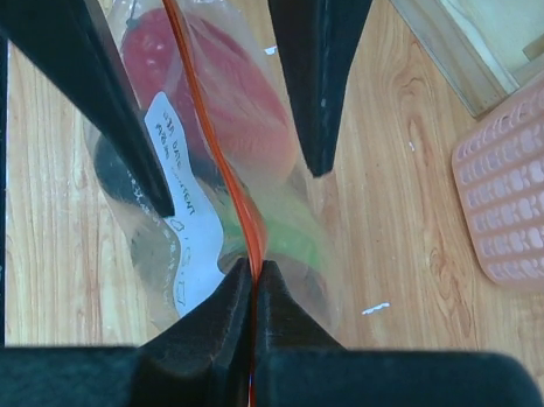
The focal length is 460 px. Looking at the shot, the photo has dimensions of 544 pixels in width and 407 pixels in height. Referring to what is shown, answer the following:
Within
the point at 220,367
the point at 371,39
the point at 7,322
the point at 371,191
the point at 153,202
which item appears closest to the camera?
the point at 220,367

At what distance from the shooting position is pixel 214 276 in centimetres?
17.1

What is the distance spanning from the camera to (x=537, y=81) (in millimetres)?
309

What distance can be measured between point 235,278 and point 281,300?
2.2cm

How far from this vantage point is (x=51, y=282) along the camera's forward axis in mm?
350

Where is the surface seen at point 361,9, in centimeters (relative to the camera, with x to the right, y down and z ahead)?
(2.2, -4.8, 11.3)

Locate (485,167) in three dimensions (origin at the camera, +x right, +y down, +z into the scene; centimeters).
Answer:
(17.5, -3.0, 36.9)

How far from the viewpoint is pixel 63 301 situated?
34.9 cm

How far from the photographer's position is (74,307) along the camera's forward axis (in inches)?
13.76

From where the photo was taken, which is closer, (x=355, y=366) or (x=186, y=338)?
(x=355, y=366)

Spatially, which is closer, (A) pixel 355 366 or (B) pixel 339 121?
(A) pixel 355 366

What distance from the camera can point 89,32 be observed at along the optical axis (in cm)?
9.5

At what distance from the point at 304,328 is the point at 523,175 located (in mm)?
294

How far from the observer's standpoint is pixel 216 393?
52 millimetres

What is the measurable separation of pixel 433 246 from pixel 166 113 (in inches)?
12.30

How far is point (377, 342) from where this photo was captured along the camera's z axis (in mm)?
385

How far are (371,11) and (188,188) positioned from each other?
365 mm

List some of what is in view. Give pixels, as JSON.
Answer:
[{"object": "fake food", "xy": [216, 76]}, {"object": "white handwritten label", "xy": [181, 198]}]
